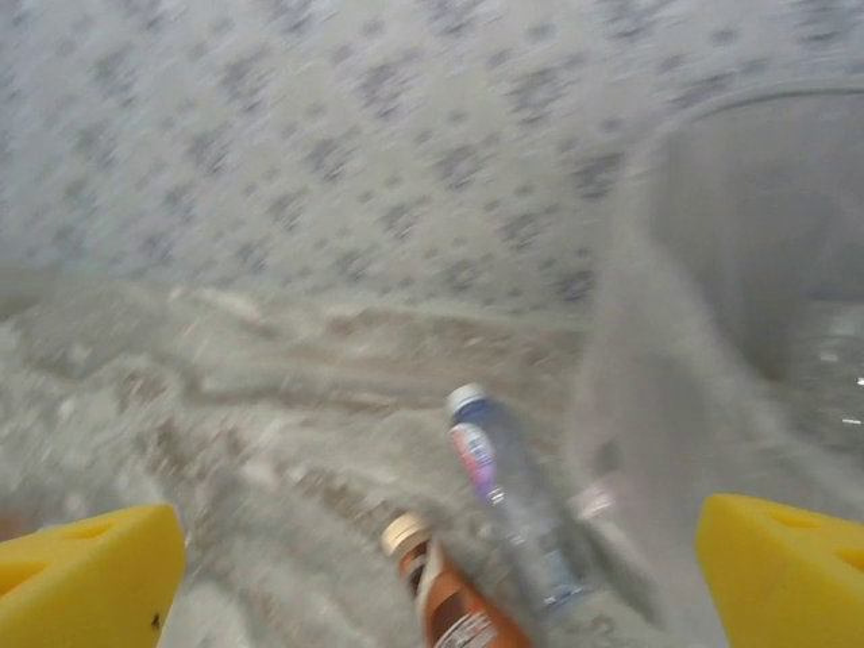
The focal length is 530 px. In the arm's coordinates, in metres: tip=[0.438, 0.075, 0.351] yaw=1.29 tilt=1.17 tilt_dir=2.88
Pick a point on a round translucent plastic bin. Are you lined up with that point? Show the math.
Round translucent plastic bin: pixel (756, 270)
Going straight down, the gripper lands: below the picture
Offset right in the picture ≈ 0.204 m
Offset up in the picture ≈ 0.216 m
Picture right, in the arm's axes = (cos(yaw), sin(yaw)) = (cos(1.29), sin(1.29)) = (0.277, 0.961)
Picture up, in the arm's axes = (-sin(yaw), cos(yaw)) = (-0.961, 0.277)
Move = offset right × picture right + offset up × picture up = 0.204 × (0.277, 0.961) + 0.216 × (-0.961, 0.277) = (-0.151, 0.256) m
Goal = tip + move = (0.438, 0.075) + (-0.151, 0.256) = (0.287, 0.331) m
Length of the move = √((-0.151)² + 0.256²) = 0.297 m
Lined up (within 0.02 m)? 0.297 ≥ 0.02, so no
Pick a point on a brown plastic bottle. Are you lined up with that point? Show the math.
Brown plastic bottle: pixel (452, 614)
Going straight down, the gripper lands: below the picture
Offset right in the picture ≈ -0.005 m
Offset up in the picture ≈ 0.047 m
Picture right, in the arm's axes = (cos(yaw), sin(yaw)) = (cos(1.29), sin(1.29)) = (0.277, 0.961)
Picture up, in the arm's axes = (-sin(yaw), cos(yaw)) = (-0.961, 0.277)
Move = offset right × picture right + offset up × picture up = -0.005 × (0.277, 0.961) + 0.047 × (-0.961, 0.277) = (-0.047, 0.008) m
Goal = tip + move = (0.438, 0.075) + (-0.047, 0.008) = (0.391, 0.083) m
Length of the move = √((-0.047)² + 0.008²) = 0.048 m
Lined up (within 0.02 m)? 0.048 ≥ 0.02, so no
